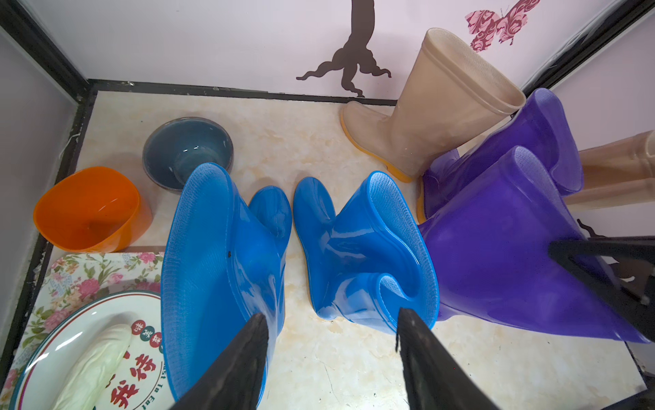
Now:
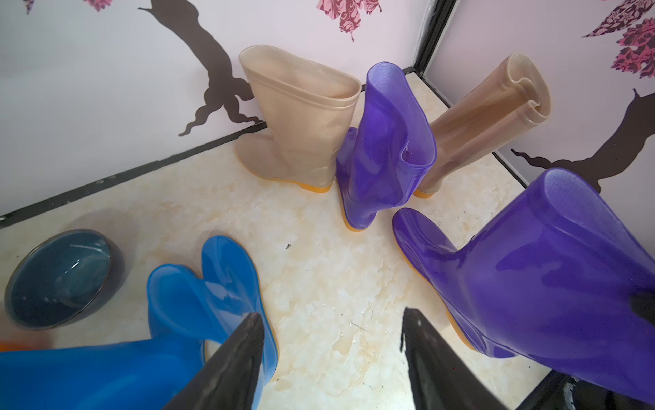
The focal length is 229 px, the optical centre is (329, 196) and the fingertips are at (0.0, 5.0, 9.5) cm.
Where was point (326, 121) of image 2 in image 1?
[472, 118]
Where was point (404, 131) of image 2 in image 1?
[555, 154]
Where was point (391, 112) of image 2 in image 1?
[543, 134]
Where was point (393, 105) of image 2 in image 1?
[550, 128]
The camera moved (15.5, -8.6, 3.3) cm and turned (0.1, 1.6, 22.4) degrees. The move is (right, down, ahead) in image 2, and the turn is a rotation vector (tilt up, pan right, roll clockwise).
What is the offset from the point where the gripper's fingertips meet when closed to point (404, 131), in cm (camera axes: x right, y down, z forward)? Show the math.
Same point in image 1: (555, 154)
Lens distortion: small
Without the rotation = (555, 154) rotated by (-0.1, -1.6, -22.4) degrees = (511, 76)
Disparity in x = 511 - 404 = 107 px
Pixels from centre = 511 - 329 = 182 px
Depth = (focal length * move right - pixels from centre * move ahead) / disparity = (229 * 15.5 - 182 * 3.3) / 107 = (3549.5 - 600.6) / 107 = 2948.9 / 107 = 27.6 cm
Right of the camera: about 9.0 cm
Down from the camera: about -7.3 cm
From the fingertips = (right, down, depth) - fingertips = (9.0, -7.3, 27.6) - (0.0, 5.0, 9.5) = (9.0, -12.3, 18.1) cm
Between the fingers? no
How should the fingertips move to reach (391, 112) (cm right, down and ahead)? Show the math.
Same point in image 1: (543, 134)
Lens distortion: small
Without the rotation = (543, 134) rotated by (-0.1, -1.6, -22.4) degrees = (493, 62)
Disparity in x = 493 - 391 = 102 px
Pixels from centre = 493 - 329 = 164 px
Depth = (focal length * move right - pixels from centre * move ahead) / disparity = (229 * 15.5 - 164 * 3.3) / 102 = (3549.5 - 541.2) / 102 = 3008.3 / 102 = 29.5 cm
Right of the camera: about 7.9 cm
Down from the camera: about -10.0 cm
From the fingertips = (right, down, depth) - fingertips = (7.9, -10.0, 29.5) - (0.0, 5.0, 9.5) = (7.9, -15.0, 20.0) cm
Between the fingers? no
